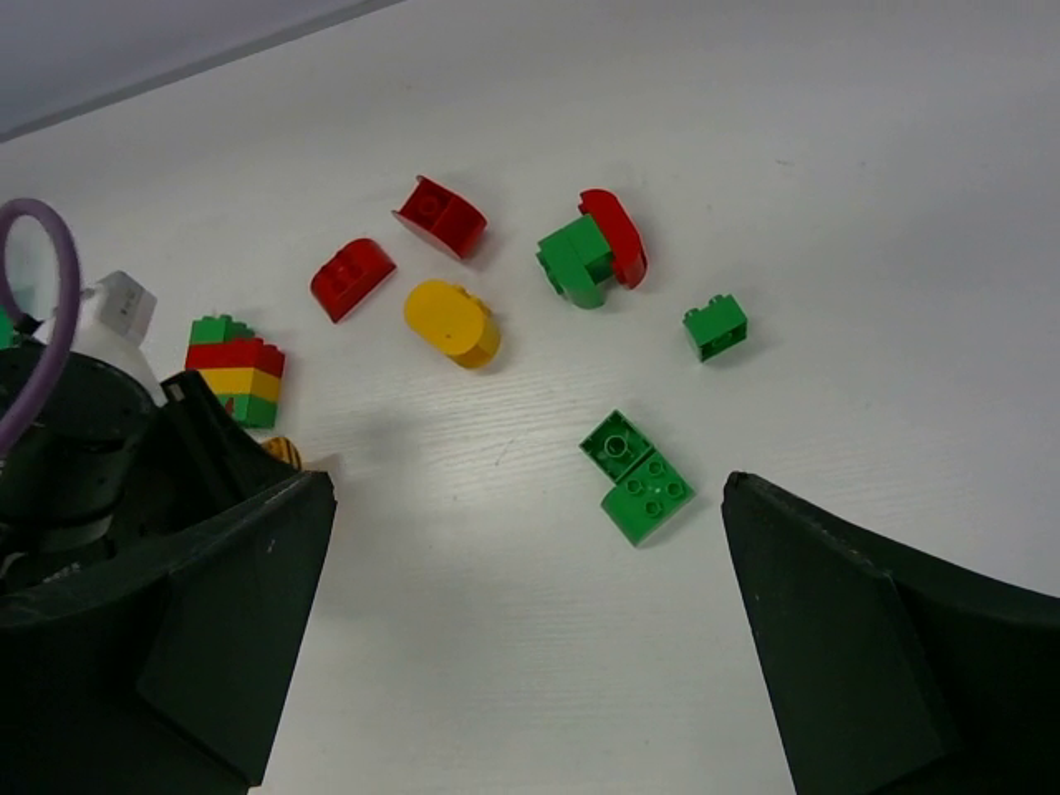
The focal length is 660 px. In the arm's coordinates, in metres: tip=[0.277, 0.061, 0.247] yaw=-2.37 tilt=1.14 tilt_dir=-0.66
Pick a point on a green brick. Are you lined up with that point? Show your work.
Green brick: at (716, 327)
Spot straight below the gripper: (653, 540)
Gap right in the image ~ 0.044 m
Gap up in the image ~ 0.116 m
Image right, in the arm's axes = (cos(yaw), sin(yaw)) = (cos(-2.37), sin(-2.37)) = (-0.717, -0.697)
Image up, in the arm's axes = (-sin(yaw), cos(yaw)) = (0.697, -0.717)
Move = gap right * image right + gap up * image up = 0.044 * (-0.717, -0.697) + 0.116 * (0.697, -0.717) = (0.049, -0.114) m
Target = tip + move = (0.277, 0.061) + (0.049, -0.114) = (0.326, -0.053) m
Length of the move = sqrt(0.049**2 + (-0.114)**2) = 0.124 m
Lined up (within 0.02 m)? 0.124 >= 0.02, so no
